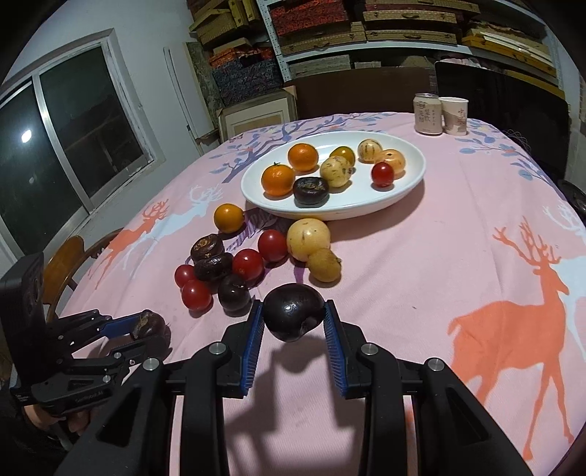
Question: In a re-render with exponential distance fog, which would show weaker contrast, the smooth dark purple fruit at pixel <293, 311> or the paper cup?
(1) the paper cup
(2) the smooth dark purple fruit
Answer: (1) the paper cup

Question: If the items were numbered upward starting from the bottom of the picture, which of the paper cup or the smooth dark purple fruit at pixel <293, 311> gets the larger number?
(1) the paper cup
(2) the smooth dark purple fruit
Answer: (1) the paper cup

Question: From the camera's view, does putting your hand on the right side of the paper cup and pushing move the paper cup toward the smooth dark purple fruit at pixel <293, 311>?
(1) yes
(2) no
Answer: (1) yes

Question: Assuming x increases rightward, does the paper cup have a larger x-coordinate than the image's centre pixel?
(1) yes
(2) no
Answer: (1) yes

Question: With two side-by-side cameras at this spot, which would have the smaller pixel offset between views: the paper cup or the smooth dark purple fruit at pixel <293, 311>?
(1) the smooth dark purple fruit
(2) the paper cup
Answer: (2) the paper cup

